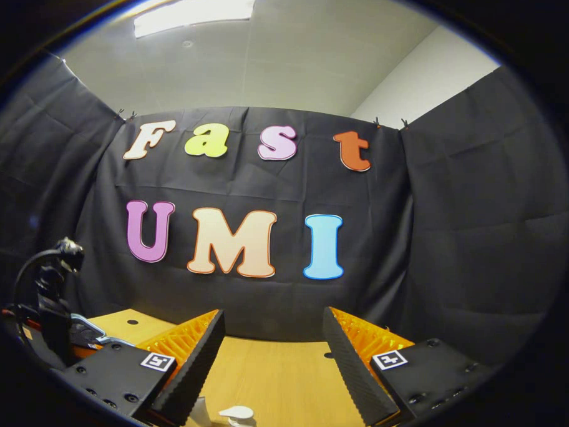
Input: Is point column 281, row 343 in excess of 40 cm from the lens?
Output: Yes
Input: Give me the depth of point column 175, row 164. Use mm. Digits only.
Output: 871
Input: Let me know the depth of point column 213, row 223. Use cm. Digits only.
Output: 81
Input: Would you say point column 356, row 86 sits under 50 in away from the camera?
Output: No
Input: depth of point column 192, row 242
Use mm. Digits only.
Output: 770
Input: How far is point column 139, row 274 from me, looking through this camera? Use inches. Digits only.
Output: 28
